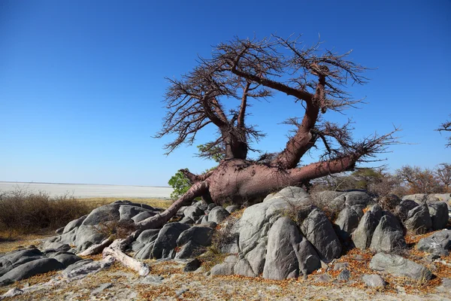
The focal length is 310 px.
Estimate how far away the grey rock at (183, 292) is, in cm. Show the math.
Opposite edges: (175, 295), (187, 288)
Actual span ≈ 26.5 cm
Span in the image = √((187 − 175)² + (295 − 288)²) = 14 px
Distance from the camera = focal length × actual span / span in the image = 310 × 26.5 / 14 = 586.8 cm
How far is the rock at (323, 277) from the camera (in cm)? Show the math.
Opposite edges: (315, 279), (331, 279)
Actual span ≈ 31.2 cm
Span in the image = 331 − 315 = 16 px
Distance from the camera = focal length × actual span / span in the image = 310 × 31.2 / 16 = 604.5 cm
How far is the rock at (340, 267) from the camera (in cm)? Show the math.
Opposite edges: (333, 266), (348, 266)
Actual span ≈ 29.1 cm
Span in the image = 348 − 333 = 15 px
Distance from the camera = focal length × actual span / span in the image = 310 × 29.1 / 15 = 601.4 cm
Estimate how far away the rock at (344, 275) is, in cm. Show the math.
Opposite edges: (337, 276), (350, 276)
Actual span ≈ 25.0 cm
Span in the image = 350 − 337 = 13 px
Distance from the camera = focal length × actual span / span in the image = 310 × 25.0 / 13 = 596.2 cm
